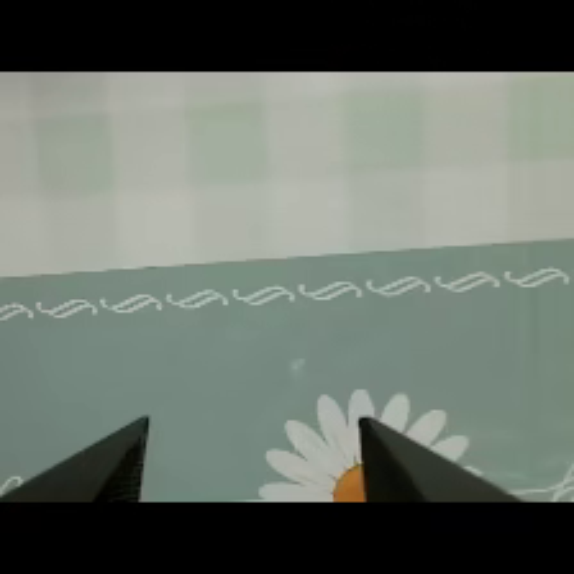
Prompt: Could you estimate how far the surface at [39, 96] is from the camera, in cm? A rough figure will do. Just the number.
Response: 30

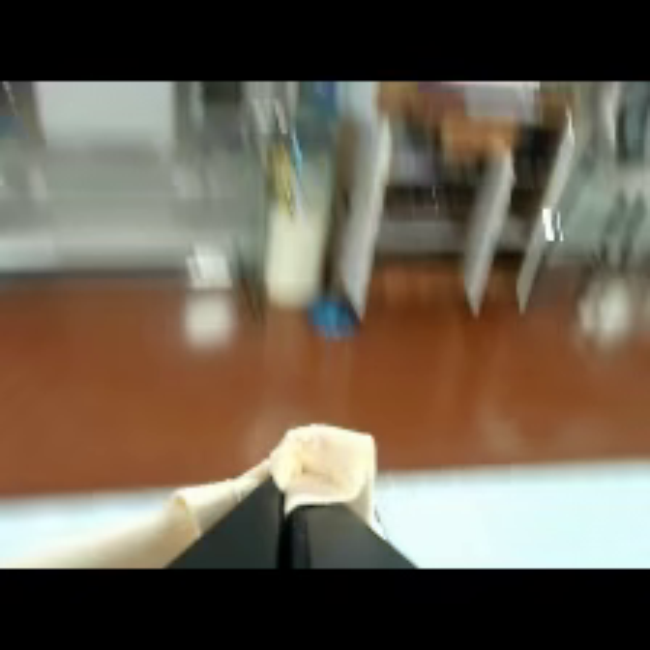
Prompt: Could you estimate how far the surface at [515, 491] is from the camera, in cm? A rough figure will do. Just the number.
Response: 102

